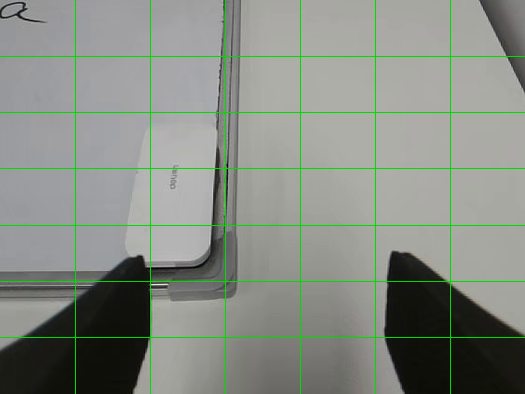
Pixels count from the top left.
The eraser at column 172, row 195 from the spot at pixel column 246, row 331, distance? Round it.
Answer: Just about 11cm.
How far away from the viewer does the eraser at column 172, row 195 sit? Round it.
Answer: That's 34cm.
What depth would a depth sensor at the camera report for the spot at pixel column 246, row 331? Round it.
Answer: Estimated at 32cm.
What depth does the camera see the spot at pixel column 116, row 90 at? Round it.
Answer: Maybe 45cm.
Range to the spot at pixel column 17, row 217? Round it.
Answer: About 37cm.
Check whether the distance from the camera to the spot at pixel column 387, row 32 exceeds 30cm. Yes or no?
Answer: yes
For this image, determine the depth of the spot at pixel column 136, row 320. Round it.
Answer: I'd estimate 11cm.
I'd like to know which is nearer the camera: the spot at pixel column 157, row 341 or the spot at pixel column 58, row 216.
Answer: Looks like the spot at pixel column 157, row 341.
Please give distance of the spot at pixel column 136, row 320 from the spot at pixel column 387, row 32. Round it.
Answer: ~49cm
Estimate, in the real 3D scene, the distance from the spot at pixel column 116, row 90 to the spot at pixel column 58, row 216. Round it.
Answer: Around 15cm, point to point.
